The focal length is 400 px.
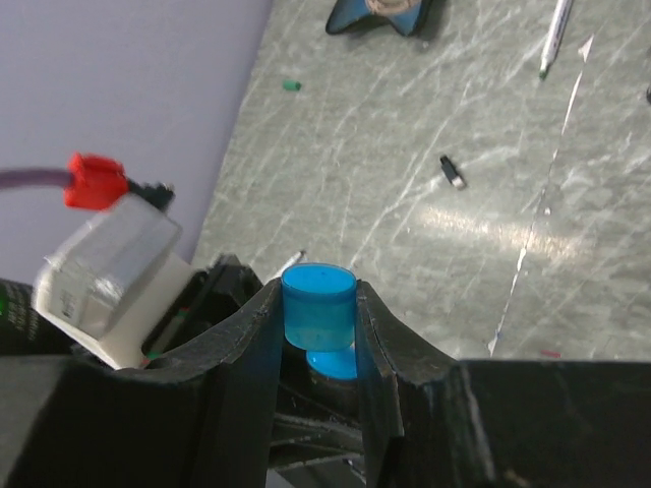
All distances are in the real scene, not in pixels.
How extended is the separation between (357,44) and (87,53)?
36.5 cm

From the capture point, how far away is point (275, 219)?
588 millimetres

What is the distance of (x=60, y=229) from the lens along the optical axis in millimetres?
554

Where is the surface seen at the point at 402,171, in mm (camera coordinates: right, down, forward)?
(82, -85, 475)

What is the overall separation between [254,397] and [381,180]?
0.421m

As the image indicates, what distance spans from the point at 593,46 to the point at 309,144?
34.7 centimetres

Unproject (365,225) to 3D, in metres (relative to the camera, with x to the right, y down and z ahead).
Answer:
(0.040, -0.021, 0.493)

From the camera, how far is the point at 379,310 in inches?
4.30

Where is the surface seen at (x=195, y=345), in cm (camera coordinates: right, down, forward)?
(-3.0, 2.2, 8.6)

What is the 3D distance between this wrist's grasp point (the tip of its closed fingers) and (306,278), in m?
0.010

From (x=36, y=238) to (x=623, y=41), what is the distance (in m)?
0.712

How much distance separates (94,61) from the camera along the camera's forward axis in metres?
0.539

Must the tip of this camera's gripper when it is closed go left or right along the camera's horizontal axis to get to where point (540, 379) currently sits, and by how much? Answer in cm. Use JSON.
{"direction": "right", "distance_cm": 2.3}

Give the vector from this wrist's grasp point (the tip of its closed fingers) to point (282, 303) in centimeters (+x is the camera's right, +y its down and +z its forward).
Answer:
(-1.2, 0.2, -1.6)

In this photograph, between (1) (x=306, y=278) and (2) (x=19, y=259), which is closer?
(1) (x=306, y=278)

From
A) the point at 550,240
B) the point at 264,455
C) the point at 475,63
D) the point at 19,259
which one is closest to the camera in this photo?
the point at 264,455

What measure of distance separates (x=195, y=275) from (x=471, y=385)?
18.3cm

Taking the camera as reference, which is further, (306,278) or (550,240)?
(550,240)

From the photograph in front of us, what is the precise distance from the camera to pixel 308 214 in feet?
1.808

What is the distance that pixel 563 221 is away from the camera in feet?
1.202

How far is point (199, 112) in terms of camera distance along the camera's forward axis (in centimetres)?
66.9

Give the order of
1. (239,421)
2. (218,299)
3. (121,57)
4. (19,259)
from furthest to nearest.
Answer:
(121,57) → (19,259) → (218,299) → (239,421)

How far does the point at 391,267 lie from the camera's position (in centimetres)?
46.2

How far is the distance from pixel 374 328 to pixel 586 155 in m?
0.363

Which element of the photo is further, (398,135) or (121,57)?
(121,57)

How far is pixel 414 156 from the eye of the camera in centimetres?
46.9

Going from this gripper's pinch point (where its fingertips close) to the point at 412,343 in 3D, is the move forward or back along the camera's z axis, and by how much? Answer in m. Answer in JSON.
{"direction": "back", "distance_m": 0.062}
